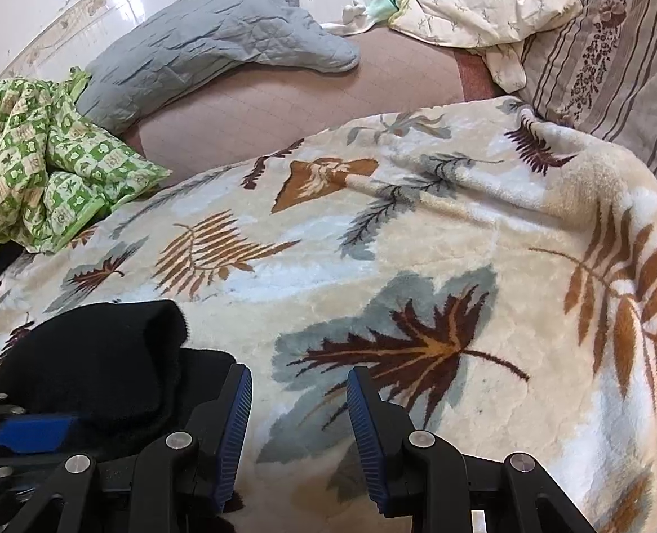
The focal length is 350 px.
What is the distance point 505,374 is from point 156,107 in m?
0.69

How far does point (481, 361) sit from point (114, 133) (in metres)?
0.73

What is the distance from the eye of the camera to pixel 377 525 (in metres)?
0.11

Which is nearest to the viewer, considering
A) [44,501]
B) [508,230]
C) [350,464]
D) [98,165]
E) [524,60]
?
[44,501]

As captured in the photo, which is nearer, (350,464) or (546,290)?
(350,464)

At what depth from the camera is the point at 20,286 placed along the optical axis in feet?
1.21

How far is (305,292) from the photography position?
25.1cm

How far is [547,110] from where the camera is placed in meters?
0.40

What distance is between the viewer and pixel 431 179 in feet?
1.09

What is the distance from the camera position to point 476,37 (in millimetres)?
463

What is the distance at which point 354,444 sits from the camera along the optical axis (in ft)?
0.49

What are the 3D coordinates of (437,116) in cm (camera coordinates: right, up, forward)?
(17.2, 23.2, 48.6)

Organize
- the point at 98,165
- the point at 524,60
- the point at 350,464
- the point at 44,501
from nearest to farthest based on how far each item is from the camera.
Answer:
the point at 44,501
the point at 350,464
the point at 524,60
the point at 98,165

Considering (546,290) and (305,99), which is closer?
(546,290)

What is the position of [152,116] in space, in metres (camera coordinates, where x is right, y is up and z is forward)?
(-0.338, 0.303, 0.575)

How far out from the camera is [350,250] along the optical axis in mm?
279

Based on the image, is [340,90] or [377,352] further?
[340,90]

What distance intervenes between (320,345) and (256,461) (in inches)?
3.15

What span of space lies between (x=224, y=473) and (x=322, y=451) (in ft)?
0.30

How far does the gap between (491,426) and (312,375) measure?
101 millimetres

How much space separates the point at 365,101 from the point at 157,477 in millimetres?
602

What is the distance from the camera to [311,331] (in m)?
0.22

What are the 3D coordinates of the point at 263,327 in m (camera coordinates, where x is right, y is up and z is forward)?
(-0.044, -0.042, 0.232)
